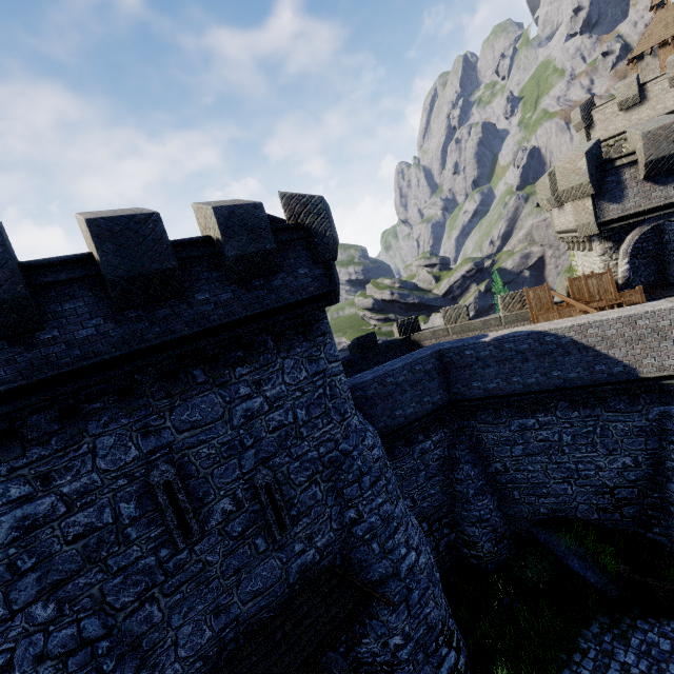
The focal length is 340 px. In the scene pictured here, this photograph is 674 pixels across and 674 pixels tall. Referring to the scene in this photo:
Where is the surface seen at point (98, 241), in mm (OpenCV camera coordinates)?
(-4601, -1838, 6500)

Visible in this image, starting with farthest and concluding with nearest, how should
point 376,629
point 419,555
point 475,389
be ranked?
point 475,389
point 419,555
point 376,629

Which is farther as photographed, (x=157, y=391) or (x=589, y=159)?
(x=589, y=159)

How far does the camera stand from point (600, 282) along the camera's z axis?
15.7m

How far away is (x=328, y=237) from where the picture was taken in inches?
388

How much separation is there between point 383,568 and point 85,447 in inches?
365

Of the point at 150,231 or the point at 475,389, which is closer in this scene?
the point at 150,231

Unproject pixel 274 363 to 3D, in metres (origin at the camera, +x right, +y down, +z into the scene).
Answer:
(-1.80, 0.77, 9.66)

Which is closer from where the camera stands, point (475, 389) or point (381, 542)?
point (381, 542)

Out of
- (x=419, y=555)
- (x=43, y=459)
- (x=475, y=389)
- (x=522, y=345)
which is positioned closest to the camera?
(x=43, y=459)

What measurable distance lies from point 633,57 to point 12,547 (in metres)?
53.9

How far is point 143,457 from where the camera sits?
764 centimetres

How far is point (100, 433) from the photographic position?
23.6 ft

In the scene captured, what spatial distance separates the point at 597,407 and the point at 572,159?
10863 mm

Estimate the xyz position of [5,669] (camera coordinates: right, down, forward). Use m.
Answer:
(-5.99, 6.01, 6.09)

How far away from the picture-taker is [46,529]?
661 centimetres

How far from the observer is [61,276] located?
649cm

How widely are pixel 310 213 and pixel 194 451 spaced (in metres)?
7.12

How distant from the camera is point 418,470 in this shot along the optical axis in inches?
613

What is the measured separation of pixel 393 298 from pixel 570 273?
38.2 m

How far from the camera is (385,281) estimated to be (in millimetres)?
73938

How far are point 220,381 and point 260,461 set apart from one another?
251 cm

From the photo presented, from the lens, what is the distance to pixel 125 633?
7277mm
